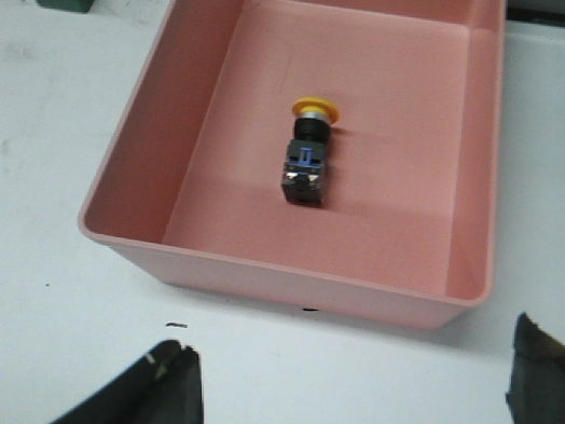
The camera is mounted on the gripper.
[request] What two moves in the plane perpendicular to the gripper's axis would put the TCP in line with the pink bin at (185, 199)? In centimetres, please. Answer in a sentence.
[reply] The alignment correction needed for the pink bin at (185, 199) in the gripper frame is 12.8cm to the left and 5.4cm down.
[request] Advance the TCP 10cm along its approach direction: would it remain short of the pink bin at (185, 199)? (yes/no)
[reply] yes
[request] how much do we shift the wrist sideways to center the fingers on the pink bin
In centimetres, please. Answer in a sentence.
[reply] The off-center distance of the pink bin from the gripper centerline is 12.8cm to the left.
